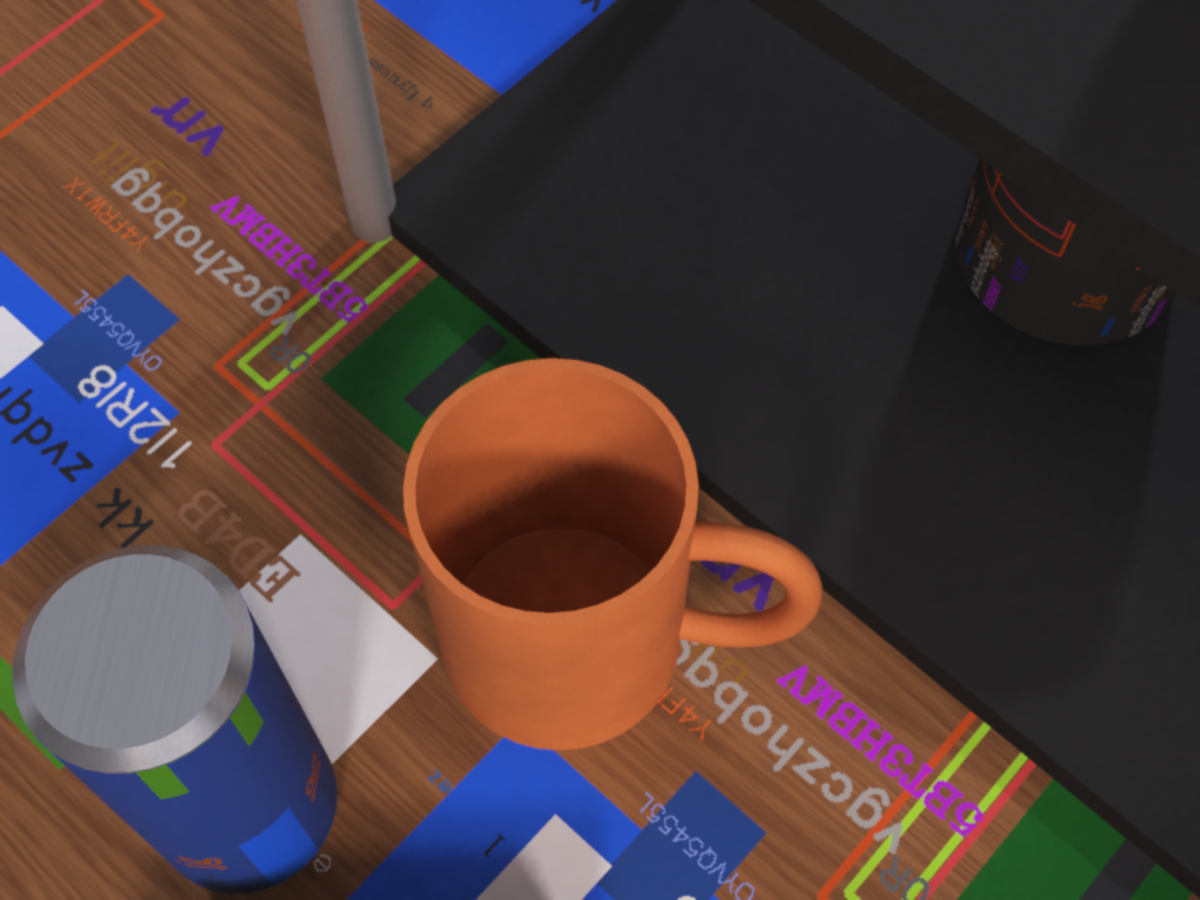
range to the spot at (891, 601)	487 millimeters
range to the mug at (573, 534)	506 millimeters
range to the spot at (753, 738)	480 millimeters
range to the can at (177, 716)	345 millimeters
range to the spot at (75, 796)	472 millimeters
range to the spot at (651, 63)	582 millimeters
